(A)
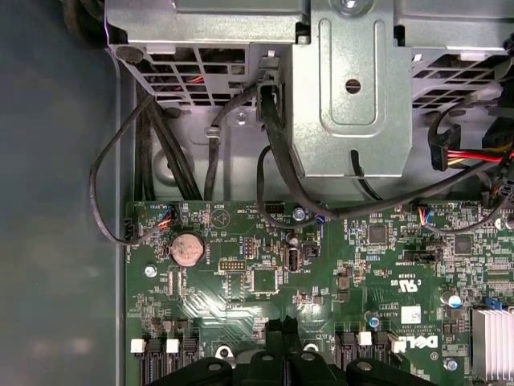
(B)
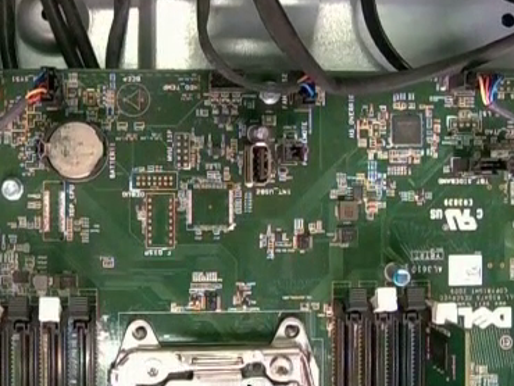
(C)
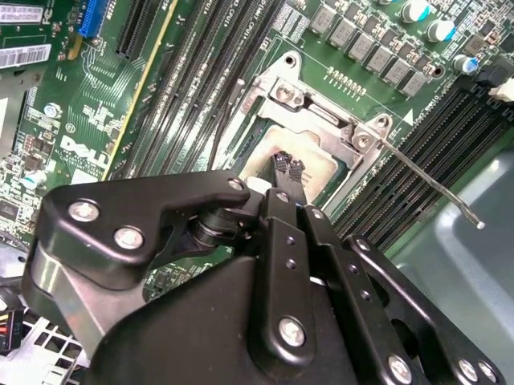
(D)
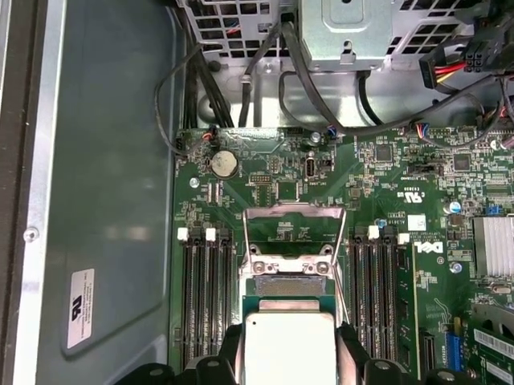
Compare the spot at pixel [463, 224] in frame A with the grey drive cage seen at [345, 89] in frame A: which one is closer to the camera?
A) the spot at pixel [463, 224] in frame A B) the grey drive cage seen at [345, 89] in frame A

B)

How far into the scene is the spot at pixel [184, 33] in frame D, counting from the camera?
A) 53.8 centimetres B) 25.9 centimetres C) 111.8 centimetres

B)

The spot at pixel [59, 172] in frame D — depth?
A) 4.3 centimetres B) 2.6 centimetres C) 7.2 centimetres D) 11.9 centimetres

D)

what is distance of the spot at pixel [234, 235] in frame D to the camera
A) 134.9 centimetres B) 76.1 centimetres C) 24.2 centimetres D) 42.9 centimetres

C)

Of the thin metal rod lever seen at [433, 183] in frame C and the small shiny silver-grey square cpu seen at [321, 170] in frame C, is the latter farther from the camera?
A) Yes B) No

A)

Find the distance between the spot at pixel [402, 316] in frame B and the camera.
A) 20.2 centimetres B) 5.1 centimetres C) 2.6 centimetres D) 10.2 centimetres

A)

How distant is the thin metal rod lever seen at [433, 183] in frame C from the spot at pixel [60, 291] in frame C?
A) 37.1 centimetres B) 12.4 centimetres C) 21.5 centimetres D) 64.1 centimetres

B)

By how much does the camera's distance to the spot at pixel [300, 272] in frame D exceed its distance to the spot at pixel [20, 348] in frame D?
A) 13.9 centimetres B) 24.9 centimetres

A)

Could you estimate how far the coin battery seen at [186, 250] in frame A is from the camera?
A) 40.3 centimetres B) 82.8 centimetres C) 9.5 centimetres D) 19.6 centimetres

D)

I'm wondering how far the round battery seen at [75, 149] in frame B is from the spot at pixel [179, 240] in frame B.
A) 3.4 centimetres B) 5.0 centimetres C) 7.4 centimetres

B)

